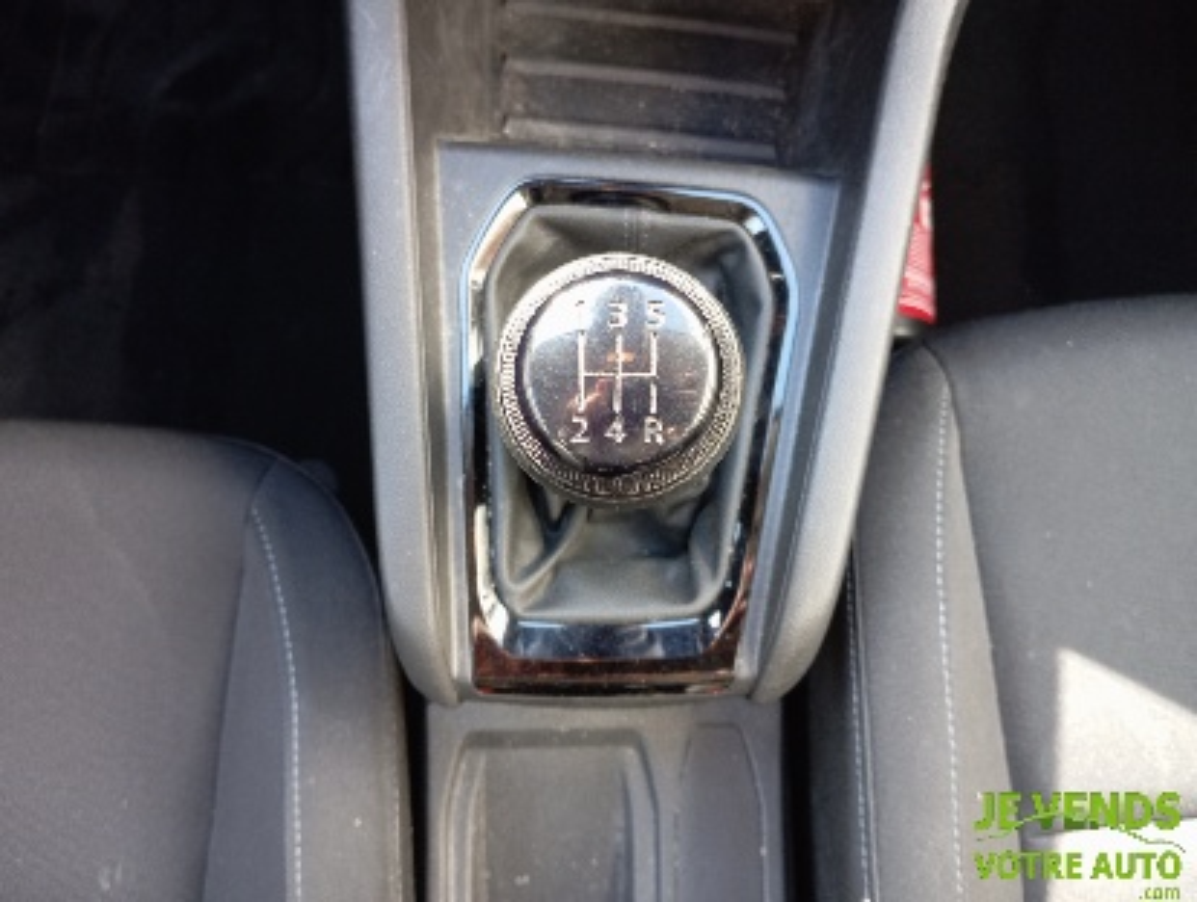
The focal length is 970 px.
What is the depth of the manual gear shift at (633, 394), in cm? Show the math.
Opposite edges: (619, 252), (619, 505)
Actual size ≈ 6.6 cm
Size in pixels = 505 − 252 = 253 px
Distance = focal length × actual size ÷ size in pixels = 970 × 6.6 ÷ 253 = 25.3 cm
